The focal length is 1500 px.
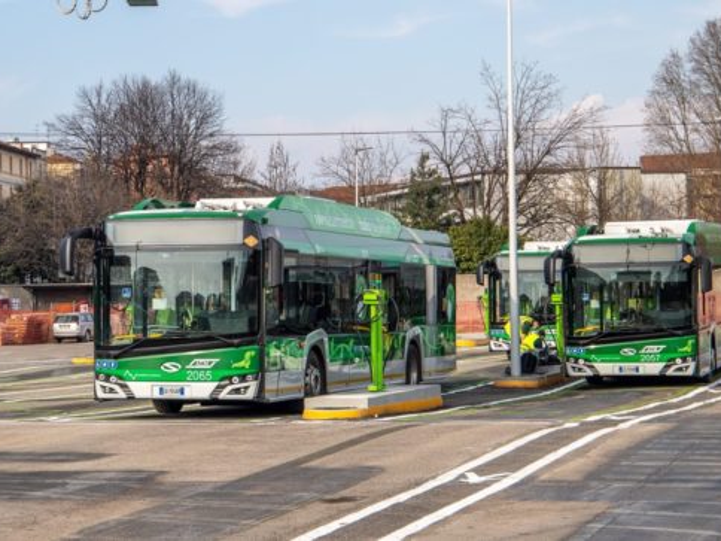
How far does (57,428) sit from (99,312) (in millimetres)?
1822

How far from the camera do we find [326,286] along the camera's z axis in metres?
23.3

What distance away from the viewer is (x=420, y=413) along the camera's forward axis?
22253 millimetres

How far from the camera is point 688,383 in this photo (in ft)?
99.8

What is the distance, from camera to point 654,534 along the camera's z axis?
10294 millimetres

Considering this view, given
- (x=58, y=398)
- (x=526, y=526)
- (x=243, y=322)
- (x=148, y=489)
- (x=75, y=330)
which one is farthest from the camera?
(x=75, y=330)

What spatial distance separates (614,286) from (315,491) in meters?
17.0

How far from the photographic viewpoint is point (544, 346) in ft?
113

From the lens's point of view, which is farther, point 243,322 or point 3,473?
point 243,322

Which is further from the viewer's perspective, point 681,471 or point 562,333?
point 562,333

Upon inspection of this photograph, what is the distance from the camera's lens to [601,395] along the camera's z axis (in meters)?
27.2

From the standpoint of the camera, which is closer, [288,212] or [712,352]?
[288,212]

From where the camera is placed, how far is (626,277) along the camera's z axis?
2890 centimetres

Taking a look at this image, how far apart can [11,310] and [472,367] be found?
1382 inches

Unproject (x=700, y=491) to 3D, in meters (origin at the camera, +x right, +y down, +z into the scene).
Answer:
(2.82, 1.83, 12.57)

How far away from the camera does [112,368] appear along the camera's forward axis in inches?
823

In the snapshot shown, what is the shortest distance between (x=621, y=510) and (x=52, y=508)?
450 centimetres

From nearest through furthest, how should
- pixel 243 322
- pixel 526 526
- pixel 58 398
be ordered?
pixel 526 526 → pixel 243 322 → pixel 58 398

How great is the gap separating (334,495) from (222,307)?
8281 mm

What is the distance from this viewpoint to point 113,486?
1339 centimetres

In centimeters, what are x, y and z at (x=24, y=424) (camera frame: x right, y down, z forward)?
(-473, 216, 2101)

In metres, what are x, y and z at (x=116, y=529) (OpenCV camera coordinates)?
(-1.77, 1.89, 10.86)

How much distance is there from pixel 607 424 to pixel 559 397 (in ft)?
25.1
